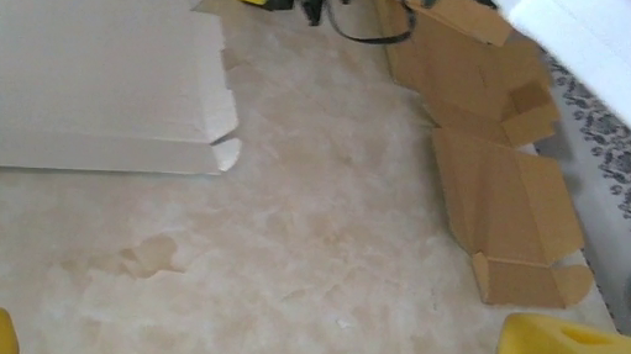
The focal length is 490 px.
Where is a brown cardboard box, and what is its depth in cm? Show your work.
Pixel: (511, 212)
Opposite edges: (494, 144), (535, 305)
Size in the image = √((535 - 494)² + (305 - 144)²) = 166 px
True size ≈ 19.6 cm
Distance from the camera = focal length × true size / size in the image = 490 × 19.6 / 166 = 57.9 cm
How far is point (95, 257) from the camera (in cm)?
29.8
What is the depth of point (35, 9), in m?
0.351
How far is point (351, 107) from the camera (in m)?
0.498
